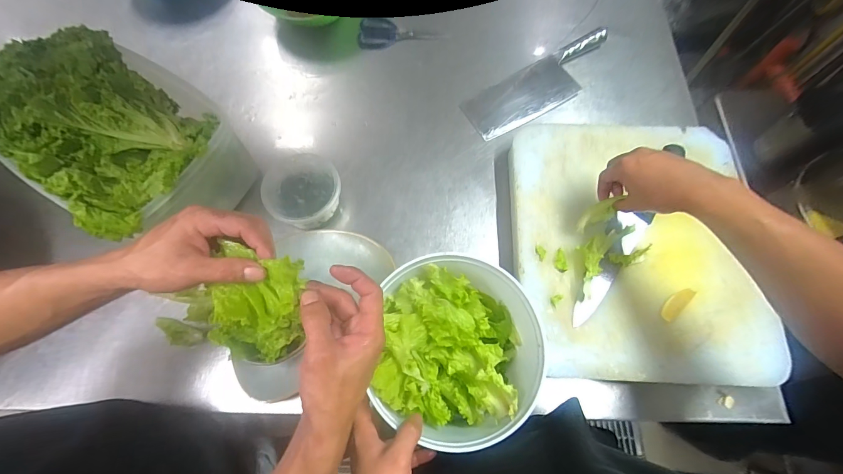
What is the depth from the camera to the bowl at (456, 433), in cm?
45.9
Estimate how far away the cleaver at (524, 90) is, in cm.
68.4
